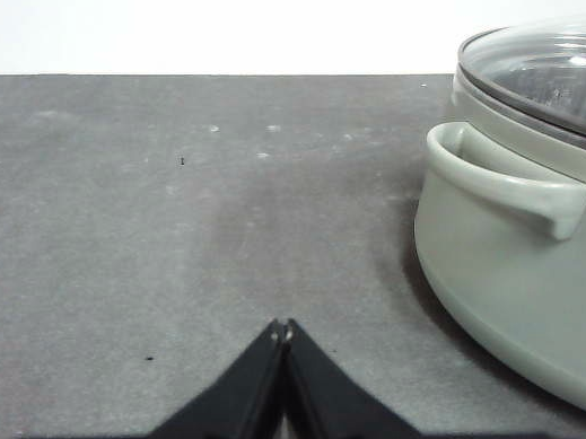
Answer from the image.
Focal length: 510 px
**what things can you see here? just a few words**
a pot with a glass lid, a grey surface, a dark gripper

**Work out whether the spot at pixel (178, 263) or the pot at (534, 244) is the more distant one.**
The spot at pixel (178, 263)

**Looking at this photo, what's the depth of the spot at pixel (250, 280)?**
33.6 centimetres

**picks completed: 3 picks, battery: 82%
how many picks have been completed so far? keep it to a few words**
3 picks

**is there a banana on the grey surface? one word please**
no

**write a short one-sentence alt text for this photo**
a pale green pot with a clear lid sits at the right of a mostly bare grey surface, with a dark gripper at the bottom.

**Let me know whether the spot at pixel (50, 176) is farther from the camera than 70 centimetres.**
No

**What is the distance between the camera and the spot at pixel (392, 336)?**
29.7 centimetres

